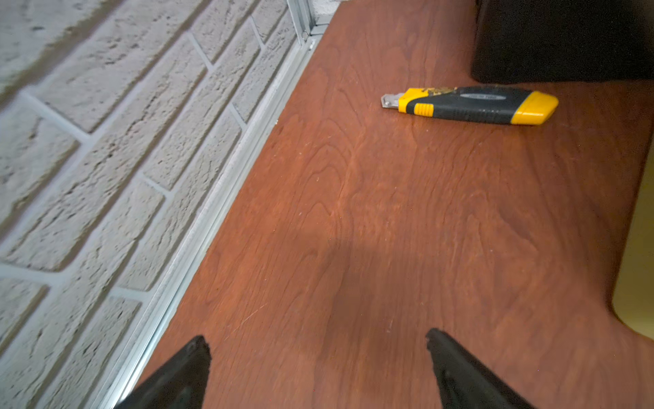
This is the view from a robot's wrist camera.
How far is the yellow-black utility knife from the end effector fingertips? 24.3 cm
